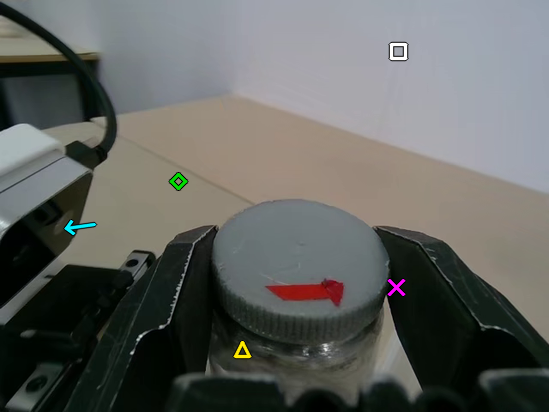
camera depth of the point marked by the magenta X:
3 inches.
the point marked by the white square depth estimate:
26 inches.
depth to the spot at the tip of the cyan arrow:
6 inches.
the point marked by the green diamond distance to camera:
18 inches.
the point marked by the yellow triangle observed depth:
3 inches.
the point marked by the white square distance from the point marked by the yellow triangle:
28 inches.
